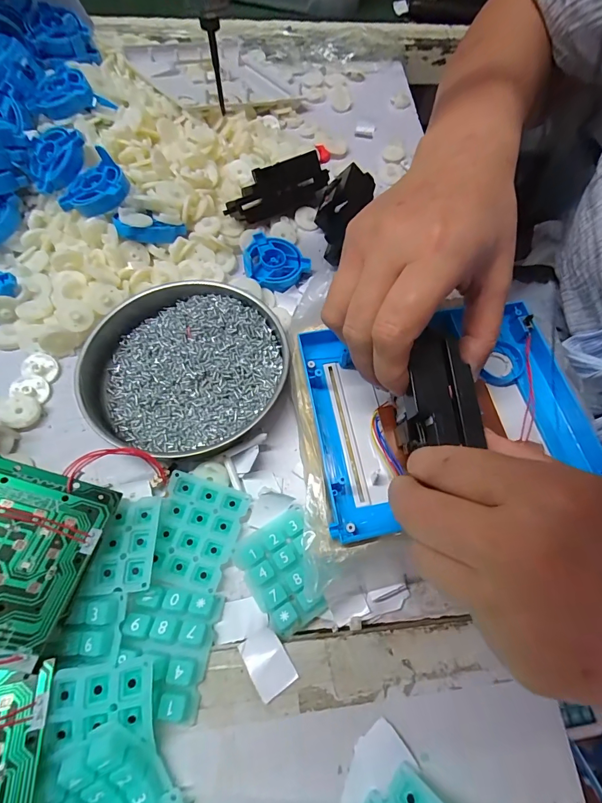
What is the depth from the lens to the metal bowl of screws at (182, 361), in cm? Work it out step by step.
Edges: (75, 371), (288, 371)
Real size across the line of sight ≈ 14.9 cm
Apparent size = 288 - 75 = 213 px
Focal length ≈ 380 px
Depth = focal length * real size / apparent size = 380 * 14.9 / 213 = 26.6 cm
